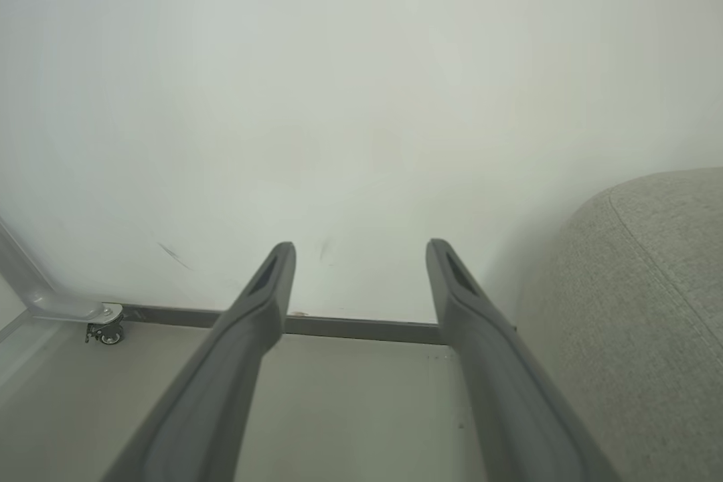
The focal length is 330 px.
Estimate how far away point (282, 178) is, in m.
0.407
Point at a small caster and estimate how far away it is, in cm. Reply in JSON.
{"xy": [106, 332], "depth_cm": 60.6}
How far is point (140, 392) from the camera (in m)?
0.529
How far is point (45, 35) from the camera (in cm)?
35.4
